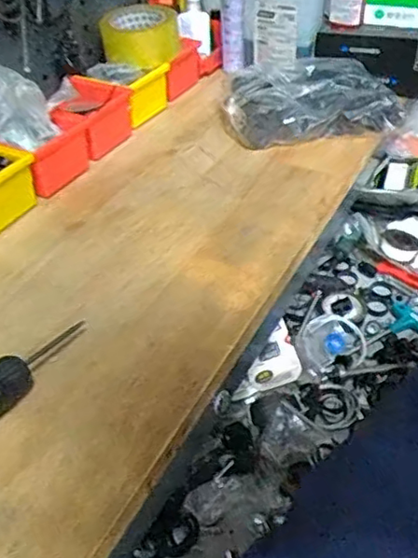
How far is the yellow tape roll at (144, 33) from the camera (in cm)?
96.4
